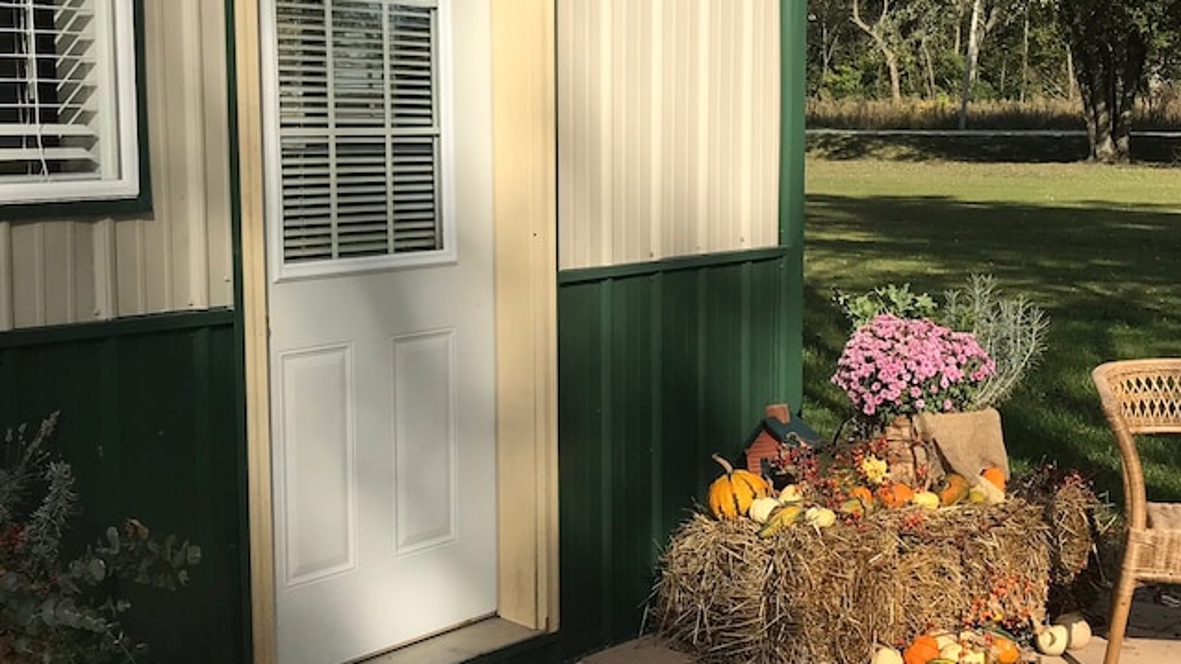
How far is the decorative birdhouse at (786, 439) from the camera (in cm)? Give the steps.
Edges: (748, 471), (801, 418)
Physical size ≈ 24.5 cm
Size in the image = √((801 − 748)² + (471 − 418)²) = 75 px
Focal length ≈ 1830 px
Depth = focal length × physical size ÷ size in the image = 1830 × 24.5 ÷ 75 = 597.8 cm
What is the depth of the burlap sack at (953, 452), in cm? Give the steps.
Edges: (884, 453), (1004, 441)
Physical size ≈ 37.4 cm
Size in the image = √((1004 − 884)² + (453 − 441)²) = 121 px
Depth = focal length × physical size ÷ size in the image = 1830 × 37.4 ÷ 121 = 565.6 cm
